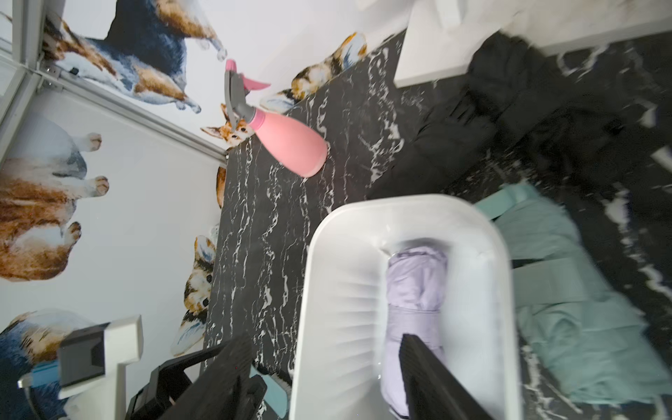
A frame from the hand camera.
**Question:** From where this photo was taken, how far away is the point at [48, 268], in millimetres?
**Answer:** Roughly 466 millimetres from the viewpoint.

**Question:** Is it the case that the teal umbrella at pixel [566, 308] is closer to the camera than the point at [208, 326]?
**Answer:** Yes

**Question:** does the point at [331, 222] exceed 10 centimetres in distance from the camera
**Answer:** Yes

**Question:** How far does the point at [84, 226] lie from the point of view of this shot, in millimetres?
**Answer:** The camera is 514 millimetres from the point at [84, 226].

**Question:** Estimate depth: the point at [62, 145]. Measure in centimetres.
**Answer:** Its depth is about 50.9 centimetres.

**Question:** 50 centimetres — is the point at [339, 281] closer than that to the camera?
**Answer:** Yes

